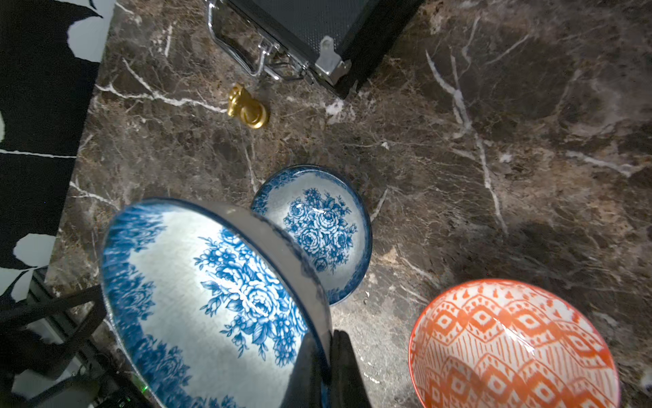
**Question:** Compared with the surface at <121, 90>, is the surface at <216, 118> closer to the camera?
A) Yes
B) No
**Answer:** A

**Question:** Check whether the surface at <181, 392> lies at a greater depth than the surface at <224, 64>.
A) No
B) Yes
**Answer:** A

**Question:** I'd like the distance from the camera to the surface at <207, 384>.
A) 66.5 cm
B) 22.5 cm
C) 38.7 cm
D) 13.1 cm
**Answer:** D

**Question:** I want the one farther from the camera, the surface at <356, 164> or the surface at <155, 125>.
A) the surface at <356, 164>
B) the surface at <155, 125>
**Answer:** B

